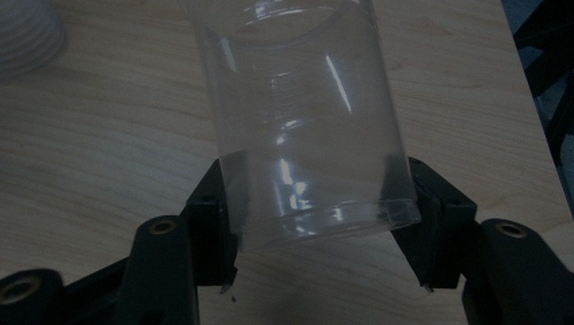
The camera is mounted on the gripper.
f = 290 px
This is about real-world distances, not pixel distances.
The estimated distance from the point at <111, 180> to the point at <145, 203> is 2.3cm.
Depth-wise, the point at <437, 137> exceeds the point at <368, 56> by 11.7cm.
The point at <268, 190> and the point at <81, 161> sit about 13.4cm from each other.
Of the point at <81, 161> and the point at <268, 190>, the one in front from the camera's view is the point at <268, 190>.
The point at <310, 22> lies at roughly 7.8cm from the camera.
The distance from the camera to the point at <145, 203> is 14.9cm.
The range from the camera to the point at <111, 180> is 15.3cm.
